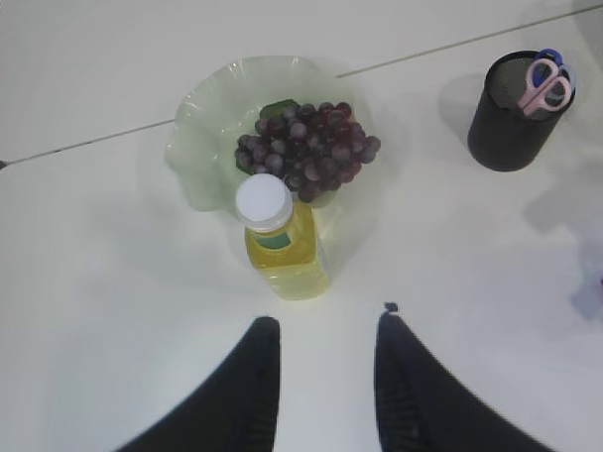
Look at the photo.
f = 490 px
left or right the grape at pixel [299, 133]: Left.
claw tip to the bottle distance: 27.2 centimetres.
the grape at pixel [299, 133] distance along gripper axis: 41.3 centimetres.
